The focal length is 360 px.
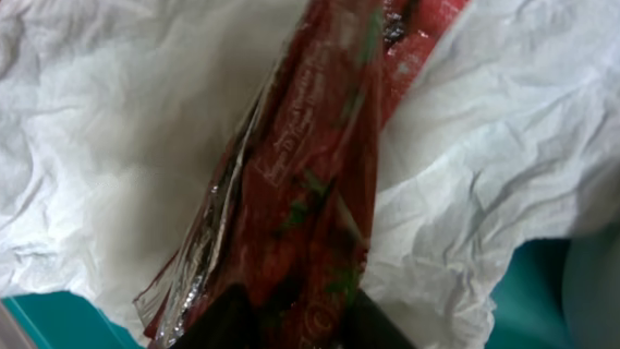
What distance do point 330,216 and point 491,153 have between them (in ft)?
0.150

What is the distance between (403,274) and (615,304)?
45 millimetres

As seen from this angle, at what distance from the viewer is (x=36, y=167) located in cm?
9.6

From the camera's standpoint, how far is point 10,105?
0.280 ft

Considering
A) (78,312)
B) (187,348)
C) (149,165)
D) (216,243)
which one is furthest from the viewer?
(78,312)

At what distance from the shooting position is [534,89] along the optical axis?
82 millimetres

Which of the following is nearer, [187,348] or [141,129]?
[187,348]

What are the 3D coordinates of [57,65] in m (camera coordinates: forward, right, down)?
(0.084, -0.062, -0.027)

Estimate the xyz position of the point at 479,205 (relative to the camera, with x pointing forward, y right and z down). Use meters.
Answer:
(0.090, 0.043, 0.008)

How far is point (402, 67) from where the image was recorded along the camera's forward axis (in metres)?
0.078

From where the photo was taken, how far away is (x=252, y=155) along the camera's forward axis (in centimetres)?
7.7

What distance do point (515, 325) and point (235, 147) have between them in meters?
0.105

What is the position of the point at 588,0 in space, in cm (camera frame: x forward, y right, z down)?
(7.5, 5.8, -3.6)

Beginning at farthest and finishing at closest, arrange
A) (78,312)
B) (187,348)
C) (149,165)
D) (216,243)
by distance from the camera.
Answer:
(78,312), (149,165), (216,243), (187,348)

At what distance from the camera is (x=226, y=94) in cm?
9.5

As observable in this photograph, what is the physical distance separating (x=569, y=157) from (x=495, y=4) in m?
0.039

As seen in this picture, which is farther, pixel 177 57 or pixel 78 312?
pixel 78 312

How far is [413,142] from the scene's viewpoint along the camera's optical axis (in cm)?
8.8

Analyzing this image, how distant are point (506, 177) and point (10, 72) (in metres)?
0.122

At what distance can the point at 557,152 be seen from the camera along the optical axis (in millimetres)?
83

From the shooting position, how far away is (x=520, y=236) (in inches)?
3.38
